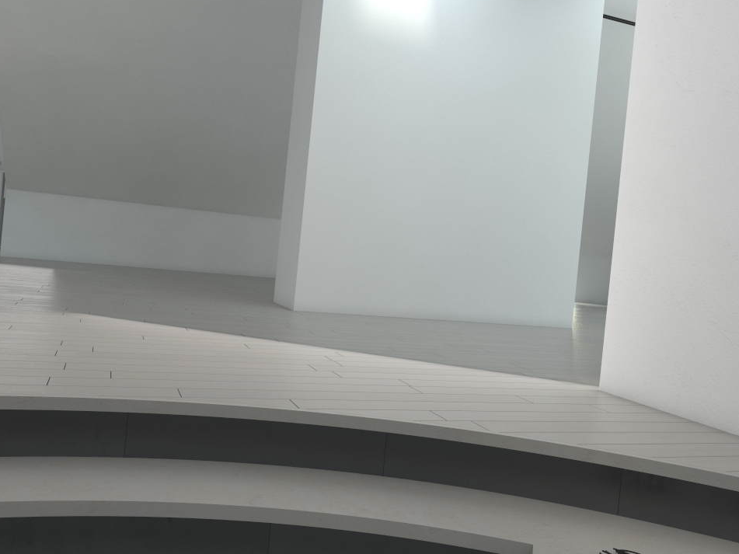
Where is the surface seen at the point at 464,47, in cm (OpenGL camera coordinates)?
(81, 195, -582)

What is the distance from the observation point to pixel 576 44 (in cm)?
622

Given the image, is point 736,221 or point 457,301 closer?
point 736,221

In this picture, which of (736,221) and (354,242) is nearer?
(736,221)

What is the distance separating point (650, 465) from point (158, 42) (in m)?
7.15

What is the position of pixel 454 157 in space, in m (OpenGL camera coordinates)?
(0.73, 1.02, -5.86)

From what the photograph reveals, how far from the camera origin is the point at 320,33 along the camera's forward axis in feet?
17.6

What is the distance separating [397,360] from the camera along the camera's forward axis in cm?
336

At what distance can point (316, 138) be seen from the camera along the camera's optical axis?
17.8ft

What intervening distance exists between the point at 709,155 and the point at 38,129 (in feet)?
26.3

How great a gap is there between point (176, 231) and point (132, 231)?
612 millimetres

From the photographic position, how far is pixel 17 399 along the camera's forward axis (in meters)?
1.96

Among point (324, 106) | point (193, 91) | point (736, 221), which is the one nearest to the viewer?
point (736, 221)

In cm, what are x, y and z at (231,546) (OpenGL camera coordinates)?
(-35, -69, -177)

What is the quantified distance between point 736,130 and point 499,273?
3.64m

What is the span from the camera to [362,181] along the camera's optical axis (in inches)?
219

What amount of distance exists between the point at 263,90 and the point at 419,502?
718 cm

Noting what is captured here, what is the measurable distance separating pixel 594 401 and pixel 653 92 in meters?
1.31

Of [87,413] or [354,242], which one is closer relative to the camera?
[87,413]

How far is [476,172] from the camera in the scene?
5.94 m

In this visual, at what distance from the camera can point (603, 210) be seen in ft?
37.8

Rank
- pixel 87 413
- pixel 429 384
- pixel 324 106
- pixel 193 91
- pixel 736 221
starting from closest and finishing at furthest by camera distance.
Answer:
pixel 87 413, pixel 736 221, pixel 429 384, pixel 324 106, pixel 193 91

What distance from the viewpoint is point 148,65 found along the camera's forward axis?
781 cm
